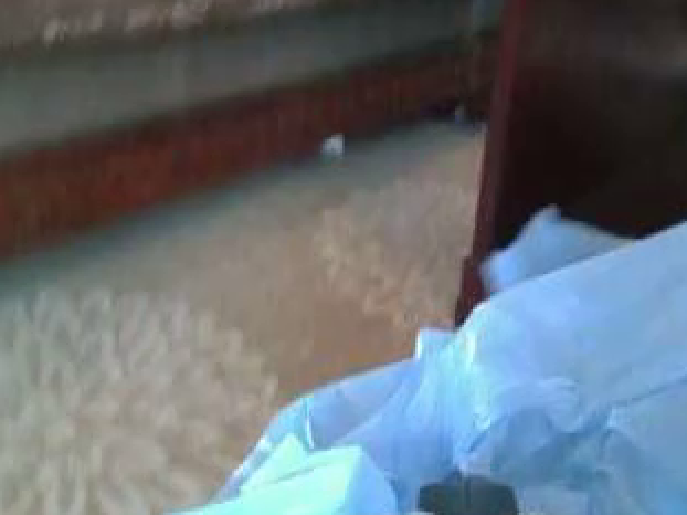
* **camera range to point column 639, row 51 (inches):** 44.0
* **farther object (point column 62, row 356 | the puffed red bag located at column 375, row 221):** Puffed red bag not visible
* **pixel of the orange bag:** Can't see any orange bag
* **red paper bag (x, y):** Can't see any red paper bag
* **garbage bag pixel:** column 597, row 387
